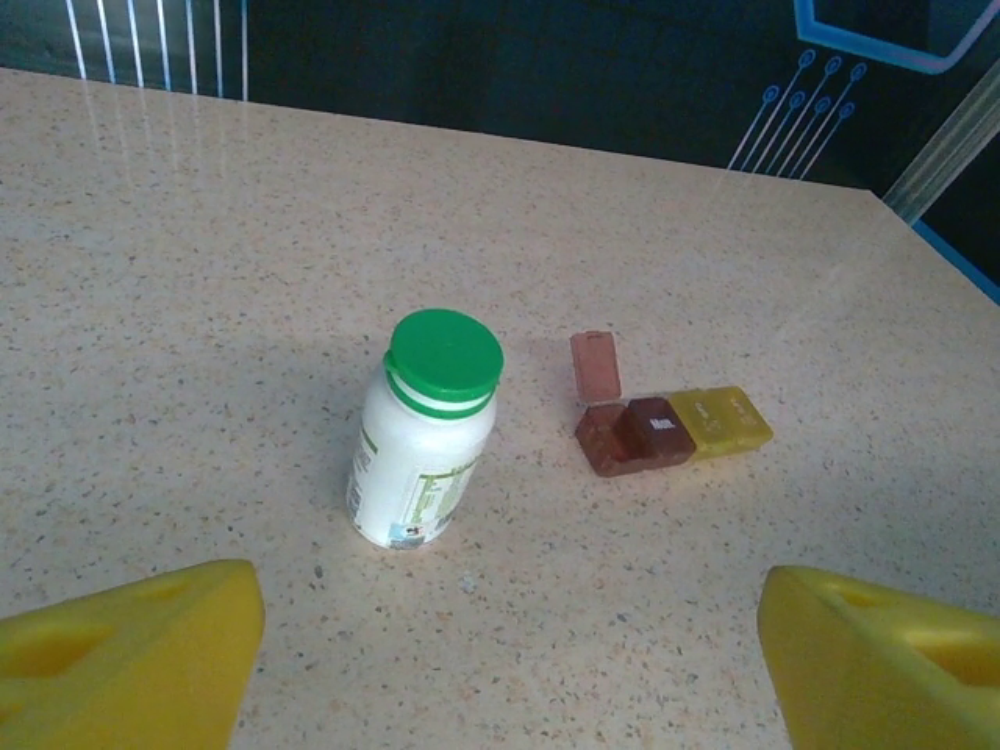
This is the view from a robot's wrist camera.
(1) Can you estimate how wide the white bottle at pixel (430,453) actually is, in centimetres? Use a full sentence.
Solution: In reality, the white bottle at pixel (430,453) is 4.6 cm wide.
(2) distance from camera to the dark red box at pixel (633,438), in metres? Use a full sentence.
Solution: From where the picture was taken, the dark red box at pixel (633,438) is about 0.327 m away.
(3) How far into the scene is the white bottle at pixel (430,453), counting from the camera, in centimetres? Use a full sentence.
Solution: The z-distance from the camera to the white bottle at pixel (430,453) is 21.5 cm.
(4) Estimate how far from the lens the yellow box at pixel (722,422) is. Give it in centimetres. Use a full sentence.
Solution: The range from the camera to the yellow box at pixel (722,422) is 35.0 cm.
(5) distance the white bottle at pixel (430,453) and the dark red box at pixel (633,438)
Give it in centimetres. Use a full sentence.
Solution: The segment joining the white bottle at pixel (430,453) and the dark red box at pixel (633,438) has a length of 14.8 cm.
